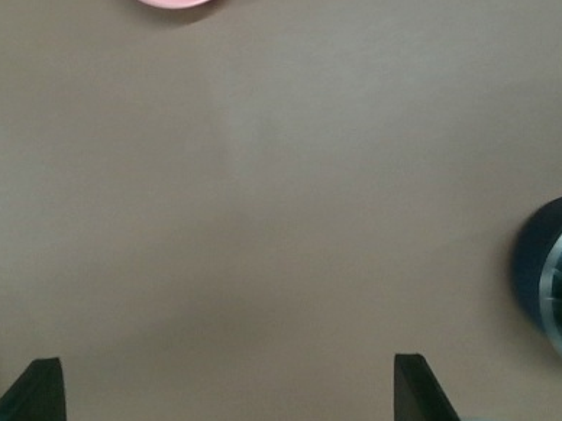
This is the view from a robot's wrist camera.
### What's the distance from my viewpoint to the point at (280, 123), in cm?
56.9

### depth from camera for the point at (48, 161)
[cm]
57.4

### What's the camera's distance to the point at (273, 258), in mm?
586

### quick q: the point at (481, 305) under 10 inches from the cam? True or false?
false

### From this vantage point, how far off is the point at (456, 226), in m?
0.582

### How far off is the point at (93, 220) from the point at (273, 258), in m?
0.191

